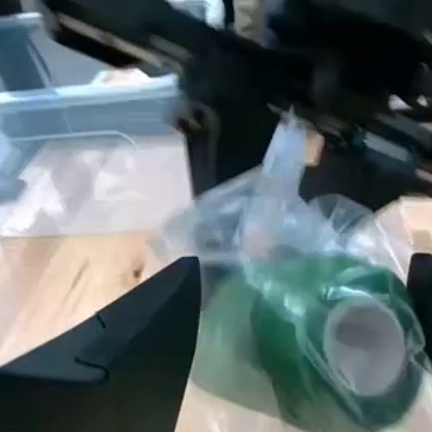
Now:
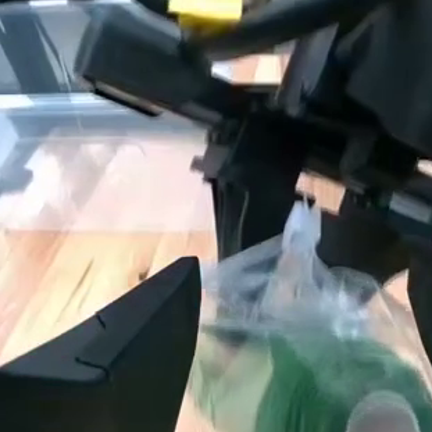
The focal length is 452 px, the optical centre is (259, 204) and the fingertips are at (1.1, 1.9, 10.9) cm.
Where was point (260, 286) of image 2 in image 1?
[240, 211]
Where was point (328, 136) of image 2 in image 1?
[296, 67]
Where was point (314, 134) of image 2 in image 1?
[283, 65]
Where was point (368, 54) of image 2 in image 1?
out of view
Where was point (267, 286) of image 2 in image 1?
[248, 210]
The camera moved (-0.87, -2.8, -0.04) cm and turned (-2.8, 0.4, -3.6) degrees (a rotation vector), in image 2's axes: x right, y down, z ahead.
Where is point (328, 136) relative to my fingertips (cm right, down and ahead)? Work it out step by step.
Match in image 1: (296, 67)
Lens distortion: small
Corrected for the turn = (296, 67) rotated by (2.8, -0.4, 3.6) degrees = (303, 45)
Parallax in y = 45 - 136 = -91 px
Pixels from centre = 45 - 204 = -159 px
Depth = (focal length * move down - pixels from centre * move ahead) / parallax = (452 * (-2.8) - (-159) * (-0.04)) / (-91) = (-1265.6 - 6.36) / (-91) = -1271.96 / (-91) = 14.0 cm
Right of the camera = (x - centre x) * depth / focal length = (328 - 259) * 14.0 / 452 = 2.1 cm
Down from the camera = (y - centre y) * depth / focal length = (136 - 204) * 14.0 / 452 = -2.1 cm
From the fingertips = (right, down, depth) - fingertips = (2.1, -2.1, 14.0) - (1.1, 1.9, 10.9) = (1.0, -4.0, 3.1) cm
Between the fingers? no
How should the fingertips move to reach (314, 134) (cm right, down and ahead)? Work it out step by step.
Match in image 1: (283, 65)
Lens distortion: small
Corrected for the turn = (283, 65) rotated by (2.8, -0.4, 3.6) degrees = (290, 42)
Parallax in y = 42 - 134 = -92 px
Pixels from centre = 42 - 204 = -162 px
Depth = (focal length * move down - pixels from centre * move ahead) / parallax = (452 * (-2.8) - (-162) * (-0.04)) / (-92) = (-1265.6 - 6.48) / (-92) = -1272.08 / (-92) = 13.8 cm
Right of the camera = (x - centre x) * depth / focal length = (314 - 259) * 13.8 / 452 = 1.7 cm
Down from the camera = (y - centre y) * depth / focal length = (134 - 204) * 13.8 / 452 = -2.1 cm
From the fingertips = (right, down, depth) - fingertips = (1.7, -2.1, 13.8) - (1.1, 1.9, 10.9) = (0.6, -4.0, 2.9) cm
Between the fingers? no
